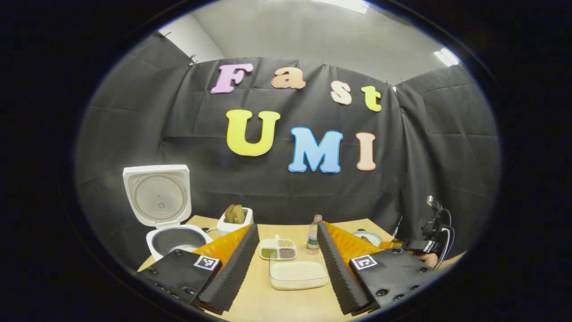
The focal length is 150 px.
1. Which one is less deep in the scene, the point at [389, 156] or the point at [171, 137]?
The point at [171, 137]
2. Which one is less deep in the scene, the point at [404, 152] or the point at [240, 89]?
The point at [240, 89]
3. Compute the depth of the point at [340, 93] in camera coordinates. Round it.
59 cm
4. What's the spatial distance between the point at [404, 152] and the point at [171, 137]? Round it.
131 cm
5. Depth of the point at [363, 149] from the viewer? Round it.
61 cm
